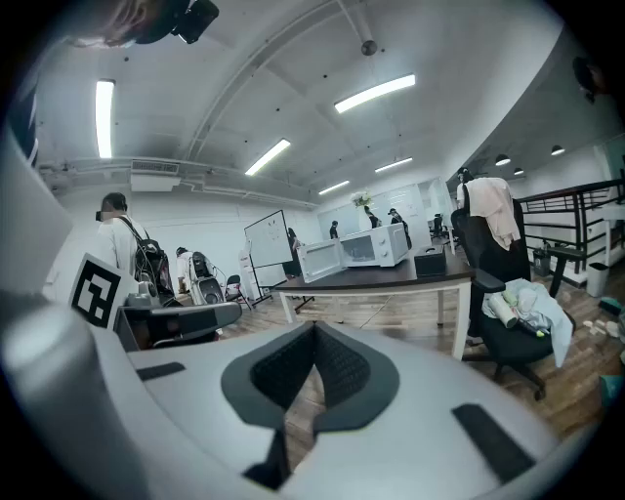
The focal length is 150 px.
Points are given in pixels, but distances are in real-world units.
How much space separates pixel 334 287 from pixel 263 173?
15.912 ft

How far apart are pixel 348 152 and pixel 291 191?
2439 millimetres

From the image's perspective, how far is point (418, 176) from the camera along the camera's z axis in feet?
14.583

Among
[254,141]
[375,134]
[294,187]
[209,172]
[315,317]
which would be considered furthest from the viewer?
[294,187]

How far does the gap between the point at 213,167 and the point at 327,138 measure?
3007mm

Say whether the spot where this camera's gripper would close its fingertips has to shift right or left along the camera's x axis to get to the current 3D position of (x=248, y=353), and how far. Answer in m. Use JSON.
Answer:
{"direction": "left", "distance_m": 0.028}

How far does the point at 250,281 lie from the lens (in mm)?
3399

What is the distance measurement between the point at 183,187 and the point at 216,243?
164.4 centimetres

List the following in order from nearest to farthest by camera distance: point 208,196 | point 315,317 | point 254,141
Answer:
point 315,317 < point 254,141 < point 208,196

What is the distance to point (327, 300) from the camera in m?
2.590

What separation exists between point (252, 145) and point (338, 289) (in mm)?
3908

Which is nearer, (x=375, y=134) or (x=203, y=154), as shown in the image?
(x=203, y=154)

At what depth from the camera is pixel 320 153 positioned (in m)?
4.234

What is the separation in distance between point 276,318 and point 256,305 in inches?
46.44

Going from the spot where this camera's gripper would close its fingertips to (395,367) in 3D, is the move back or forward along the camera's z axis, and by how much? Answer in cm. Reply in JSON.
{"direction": "back", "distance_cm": 5.4}

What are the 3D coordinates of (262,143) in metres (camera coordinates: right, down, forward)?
(-1.308, -2.607, 3.053)

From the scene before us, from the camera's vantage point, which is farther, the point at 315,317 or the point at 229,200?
the point at 229,200

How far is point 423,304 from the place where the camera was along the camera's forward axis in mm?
1541

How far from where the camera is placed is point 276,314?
2394 mm

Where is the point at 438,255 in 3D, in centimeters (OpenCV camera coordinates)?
(50.3, 2.6, 49.7)

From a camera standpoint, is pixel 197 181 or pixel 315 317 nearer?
pixel 315 317

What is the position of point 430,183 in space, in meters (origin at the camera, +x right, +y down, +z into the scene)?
(4.252, -2.446, 4.387)

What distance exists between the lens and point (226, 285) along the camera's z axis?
2.921 m

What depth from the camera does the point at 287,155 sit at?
3.918 m

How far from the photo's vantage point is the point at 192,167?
2333 millimetres

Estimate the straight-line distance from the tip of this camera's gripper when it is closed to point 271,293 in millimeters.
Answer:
3924

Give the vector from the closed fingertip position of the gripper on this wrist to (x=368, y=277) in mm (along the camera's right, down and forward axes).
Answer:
(298, 105, 667)
